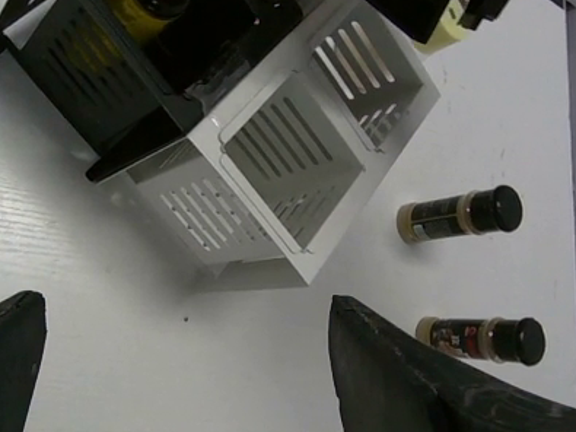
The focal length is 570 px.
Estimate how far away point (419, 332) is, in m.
0.556
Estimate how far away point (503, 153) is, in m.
0.676
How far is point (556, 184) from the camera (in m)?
0.735
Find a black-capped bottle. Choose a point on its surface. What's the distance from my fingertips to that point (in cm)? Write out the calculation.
Where the fingertips would meet: pixel (184, 305), depth ≈ 14.9 cm
Black-capped bottle: pixel (499, 340), depth ≈ 48.3 cm
Forward = object depth - fingertip depth = 48.3 - 14.9 = 33.4 cm
Right of the fingertips ≈ 25.6 cm
Down from the fingertips ≈ 6.8 cm
Straight-line distance = √(forward² + right² + down²) = √(33.4² + 25.6² + 6.8²) = 42.6 cm
